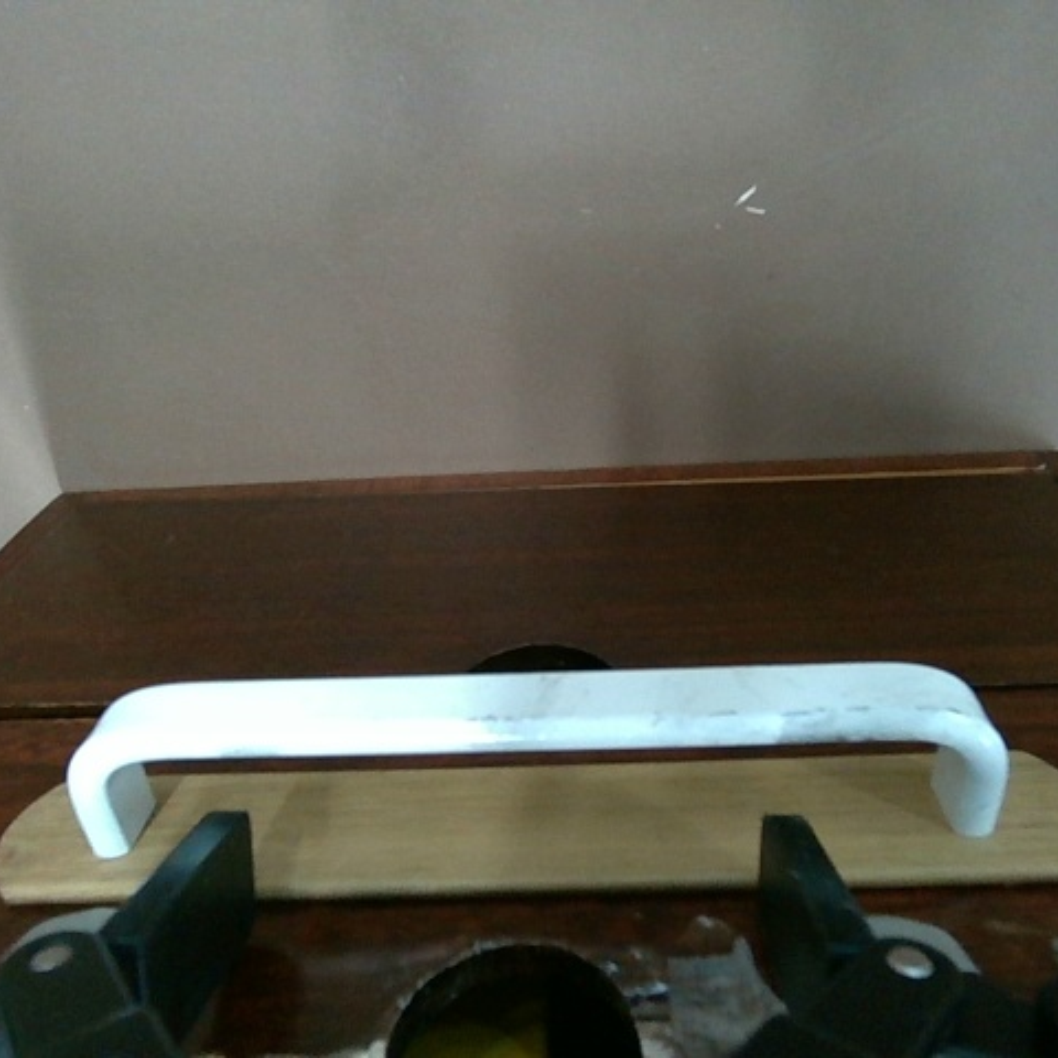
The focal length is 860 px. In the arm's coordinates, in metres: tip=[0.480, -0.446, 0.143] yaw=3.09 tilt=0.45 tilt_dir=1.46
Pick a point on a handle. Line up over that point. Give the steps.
Handle: pixel (532, 710)
Spot straight below the gripper: (504, 861)
Error right in the image ≈ 0.007 m
Error up in the image ≈ 0.039 m
Image right, in the arm's axes = (cos(yaw), sin(yaw)) = (cos(3.09), sin(3.09)) = (-0.999, 0.052)
Image up, in the arm's axes = (-sin(yaw), cos(yaw)) = (-0.052, -0.999)
Move = error right × image right + error up × image up = 0.007 × (-0.999, 0.052) + 0.039 × (-0.052, -0.999) = (-0.009, -0.039) m
Goal = tip + move = (0.480, -0.446) + (-0.009, -0.039) = (0.471, -0.485) m
Length of the move = √((-0.009)² + (-0.039)²) = 0.040 m
Lined up before the move (within 0.02 m)? 0.040 ≥ 0.02, so no
